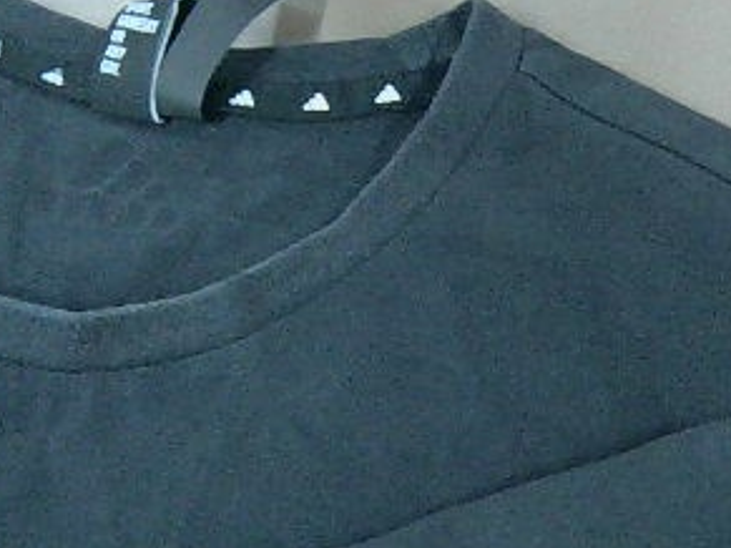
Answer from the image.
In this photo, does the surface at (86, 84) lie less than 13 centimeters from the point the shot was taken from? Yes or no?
no
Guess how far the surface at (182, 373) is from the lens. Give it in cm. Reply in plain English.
From where the picture was taken, the surface at (182, 373) is about 27 centimeters away.
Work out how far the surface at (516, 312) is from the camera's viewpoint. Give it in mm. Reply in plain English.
The surface at (516, 312) is at a depth of 258 millimeters.
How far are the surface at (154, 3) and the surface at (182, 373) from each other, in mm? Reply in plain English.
The straight-line distance between the surface at (154, 3) and the surface at (182, 373) is 91 millimeters.
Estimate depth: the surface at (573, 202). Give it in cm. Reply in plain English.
The surface at (573, 202) sits 27 centimeters from the camera.
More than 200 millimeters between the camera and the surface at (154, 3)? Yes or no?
yes
